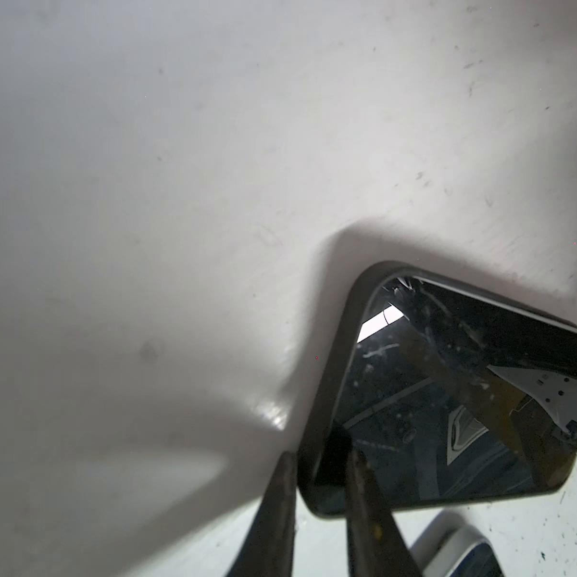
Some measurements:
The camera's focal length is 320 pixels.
Say the gripper slides left. Does it end up farther from the black phone @ (435, 424)? Answer: Yes.
Moving the black case @ (332, 359) toward the black phone @ (435, 424): is that a move to the left or to the right in this view? Answer: right
